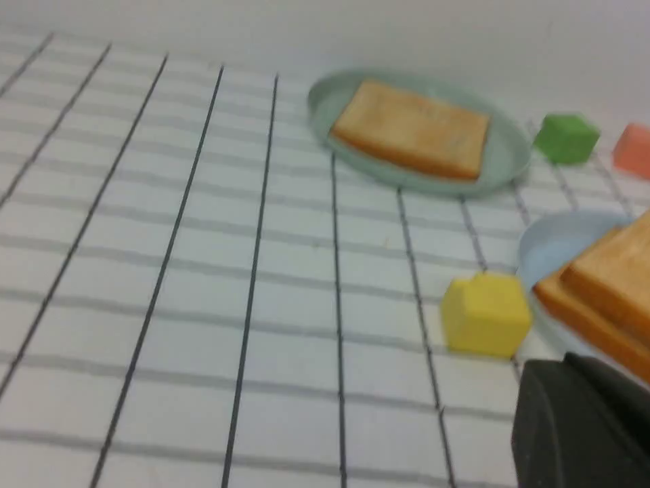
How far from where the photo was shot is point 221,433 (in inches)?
10.58

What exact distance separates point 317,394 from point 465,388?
82 mm

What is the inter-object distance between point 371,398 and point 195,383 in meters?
0.09

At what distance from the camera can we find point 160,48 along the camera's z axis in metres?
0.56

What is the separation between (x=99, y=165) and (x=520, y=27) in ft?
1.26

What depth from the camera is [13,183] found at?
38.6 centimetres

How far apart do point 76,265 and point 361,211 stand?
0.646 ft

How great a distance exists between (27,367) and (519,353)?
0.25m

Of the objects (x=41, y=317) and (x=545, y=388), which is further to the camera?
(x=41, y=317)

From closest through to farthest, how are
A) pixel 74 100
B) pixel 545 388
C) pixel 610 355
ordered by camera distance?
pixel 545 388 < pixel 610 355 < pixel 74 100

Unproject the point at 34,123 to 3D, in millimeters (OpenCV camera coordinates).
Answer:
(-205, -85, 434)

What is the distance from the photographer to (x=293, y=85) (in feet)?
1.90

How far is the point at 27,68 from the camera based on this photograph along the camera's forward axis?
0.50 m

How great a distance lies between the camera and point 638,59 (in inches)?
22.79

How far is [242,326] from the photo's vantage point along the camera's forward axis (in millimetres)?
327

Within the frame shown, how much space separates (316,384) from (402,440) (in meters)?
0.05

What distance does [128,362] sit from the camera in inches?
11.42

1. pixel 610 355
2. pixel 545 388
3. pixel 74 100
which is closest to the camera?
pixel 545 388

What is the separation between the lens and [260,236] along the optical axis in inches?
15.69

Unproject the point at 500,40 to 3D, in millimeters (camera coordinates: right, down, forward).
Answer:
(160, -186, 565)

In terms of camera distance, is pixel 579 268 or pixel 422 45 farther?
pixel 422 45

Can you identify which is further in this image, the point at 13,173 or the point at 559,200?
the point at 559,200

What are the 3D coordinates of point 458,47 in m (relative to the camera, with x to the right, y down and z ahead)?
(0.123, -0.181, 0.567)
